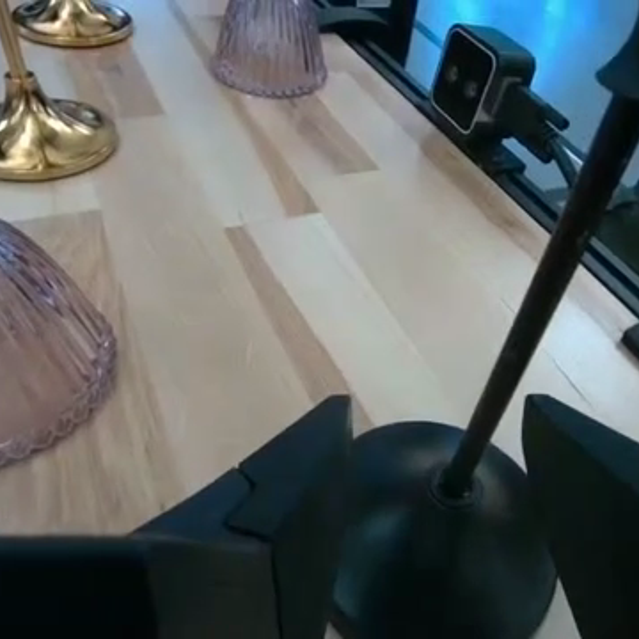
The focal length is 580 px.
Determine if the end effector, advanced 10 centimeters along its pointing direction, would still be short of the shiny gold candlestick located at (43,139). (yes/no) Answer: Yes.
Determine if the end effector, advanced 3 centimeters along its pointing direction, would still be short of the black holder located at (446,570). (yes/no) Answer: No.
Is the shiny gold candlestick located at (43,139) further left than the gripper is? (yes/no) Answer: Yes.
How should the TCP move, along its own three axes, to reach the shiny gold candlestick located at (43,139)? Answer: Left: 16.3 centimeters; up: 4.7 centimeters; forward: 16.7 centimeters.
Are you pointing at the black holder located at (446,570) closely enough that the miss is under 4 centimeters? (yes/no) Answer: No.
